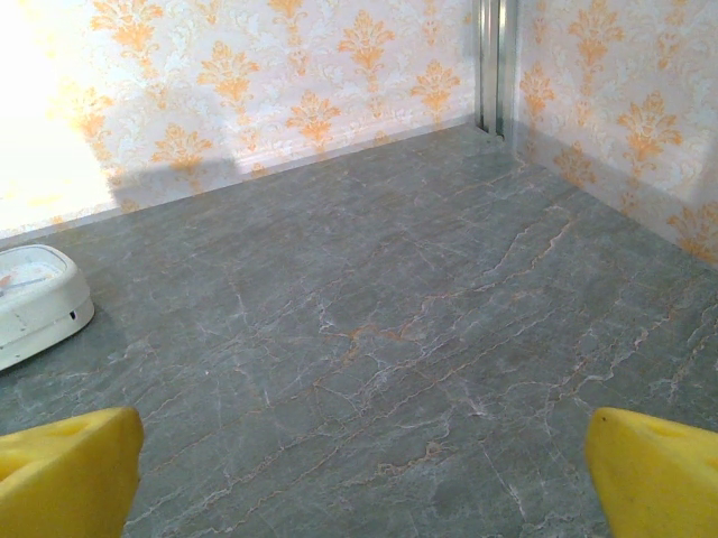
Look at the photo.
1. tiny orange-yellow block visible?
No
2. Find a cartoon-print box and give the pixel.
This photo doesn't show any cartoon-print box.
